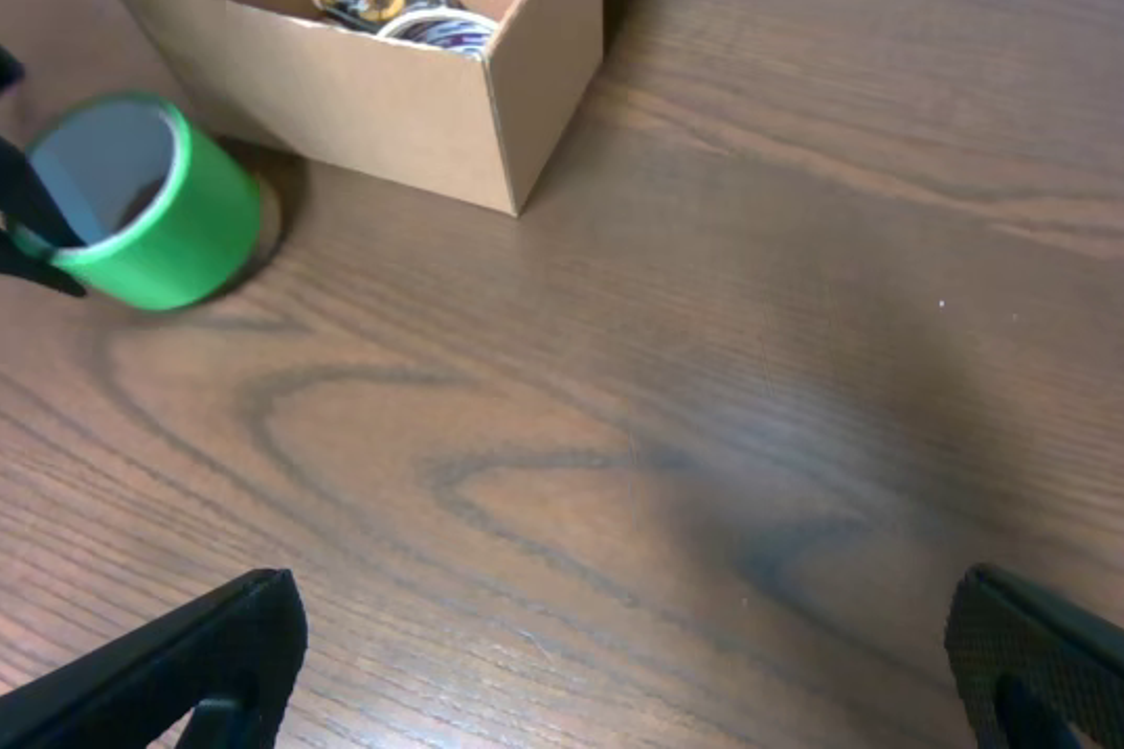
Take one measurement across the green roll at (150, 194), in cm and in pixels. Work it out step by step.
True size ~ 7.9 cm
Edge pixels: (77, 275), (204, 135)
Size in pixels = sqrt((204 - 77)**2 + (275 - 135)**2) = 189 px
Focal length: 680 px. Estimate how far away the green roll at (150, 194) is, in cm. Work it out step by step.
Depth = focal length * true size / size in pixels = 680 * 7.9 / 189 = 28.4 cm
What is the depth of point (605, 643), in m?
0.264
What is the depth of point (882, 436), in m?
0.305
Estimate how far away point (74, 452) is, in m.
0.298
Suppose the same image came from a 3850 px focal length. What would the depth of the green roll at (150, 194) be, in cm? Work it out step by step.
Depth = focal length * true size / size in pixels = 3850 * 7.9 / 189 = 160.9 cm
